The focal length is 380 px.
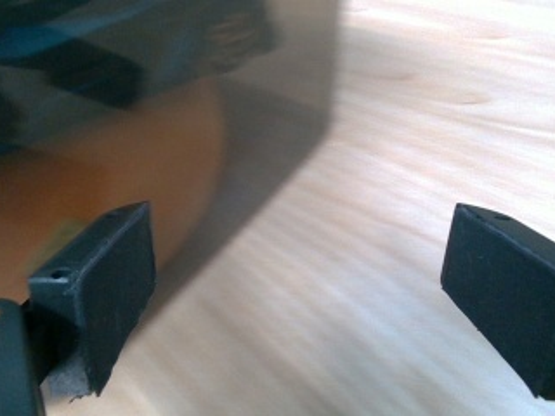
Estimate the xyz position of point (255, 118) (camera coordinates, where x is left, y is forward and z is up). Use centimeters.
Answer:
(1.3, 21.7, 5.1)

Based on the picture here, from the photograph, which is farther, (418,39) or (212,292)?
(418,39)

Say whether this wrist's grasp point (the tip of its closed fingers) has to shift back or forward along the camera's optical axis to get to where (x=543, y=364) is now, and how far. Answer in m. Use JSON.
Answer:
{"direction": "back", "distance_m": 0.042}

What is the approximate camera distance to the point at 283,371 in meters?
0.129

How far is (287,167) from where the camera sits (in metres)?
0.189

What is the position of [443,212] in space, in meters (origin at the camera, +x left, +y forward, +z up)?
(-0.069, 0.161, -0.002)

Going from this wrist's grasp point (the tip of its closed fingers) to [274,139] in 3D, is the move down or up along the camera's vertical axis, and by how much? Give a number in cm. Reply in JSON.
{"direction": "up", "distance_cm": 4.3}

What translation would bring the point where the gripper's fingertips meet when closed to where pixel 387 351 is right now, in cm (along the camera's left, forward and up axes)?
(-3.3, 1.6, -4.2)

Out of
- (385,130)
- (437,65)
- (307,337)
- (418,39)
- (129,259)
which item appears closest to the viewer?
(129,259)

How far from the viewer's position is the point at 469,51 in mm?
231

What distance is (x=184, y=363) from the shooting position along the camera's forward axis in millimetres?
134

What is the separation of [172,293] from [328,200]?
79 mm

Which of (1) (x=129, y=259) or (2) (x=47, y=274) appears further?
(1) (x=129, y=259)

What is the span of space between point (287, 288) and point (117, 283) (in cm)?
8.1

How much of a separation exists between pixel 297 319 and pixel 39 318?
9.3 cm

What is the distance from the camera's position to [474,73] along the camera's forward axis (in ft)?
0.711

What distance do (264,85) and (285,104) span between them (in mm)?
25

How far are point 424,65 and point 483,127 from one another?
0.062 meters

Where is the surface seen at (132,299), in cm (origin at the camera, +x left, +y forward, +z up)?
(3.3, 8.5, -2.1)

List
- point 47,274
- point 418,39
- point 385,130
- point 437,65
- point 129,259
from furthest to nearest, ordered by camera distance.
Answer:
point 418,39, point 437,65, point 385,130, point 129,259, point 47,274

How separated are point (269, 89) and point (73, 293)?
19.5cm

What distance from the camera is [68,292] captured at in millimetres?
61

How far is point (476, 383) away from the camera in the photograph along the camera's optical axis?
120 millimetres

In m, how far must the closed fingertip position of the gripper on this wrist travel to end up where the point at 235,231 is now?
0.060

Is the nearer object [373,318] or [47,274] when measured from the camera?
[47,274]

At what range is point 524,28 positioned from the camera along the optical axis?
0.780 feet

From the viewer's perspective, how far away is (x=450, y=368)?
12.3 cm
